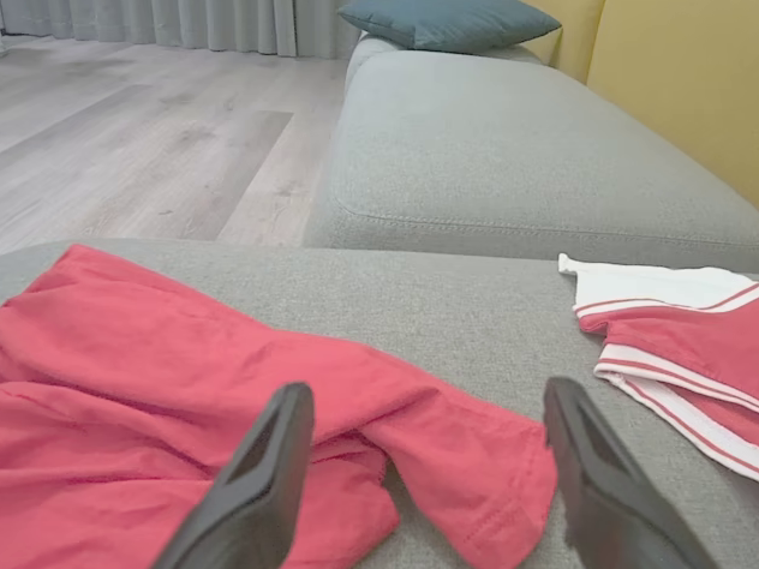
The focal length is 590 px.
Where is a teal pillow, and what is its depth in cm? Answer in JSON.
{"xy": [465, 19], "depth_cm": 154.8}
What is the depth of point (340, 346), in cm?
25.1
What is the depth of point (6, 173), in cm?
150.8
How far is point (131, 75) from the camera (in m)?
2.627
